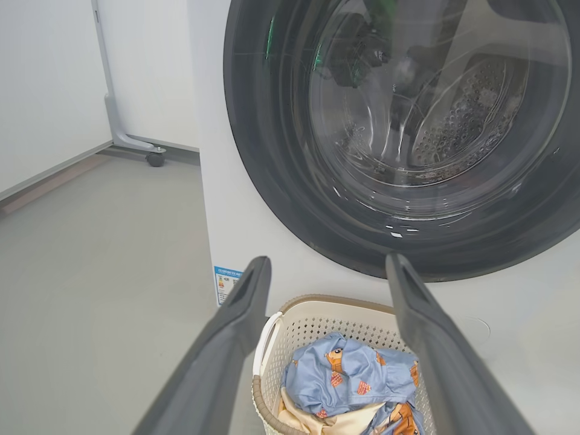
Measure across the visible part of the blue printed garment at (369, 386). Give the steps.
True span ≈ 17.7 cm
Edges: (289, 364), (413, 399)
Span in the image = √((413 − 289)² + (399 − 364)²) = 129 px
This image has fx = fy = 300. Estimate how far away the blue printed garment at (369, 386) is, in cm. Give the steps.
Distance = focal length × true span ÷ span in the image = 300 × 17.7 ÷ 129 = 41.2 cm
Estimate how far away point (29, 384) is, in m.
0.387
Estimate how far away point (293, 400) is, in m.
0.403
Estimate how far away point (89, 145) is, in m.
0.802
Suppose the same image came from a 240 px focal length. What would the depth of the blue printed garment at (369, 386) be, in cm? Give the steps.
Distance = focal length × true span ÷ span in the image = 240 × 17.7 ÷ 129 = 32.9 cm
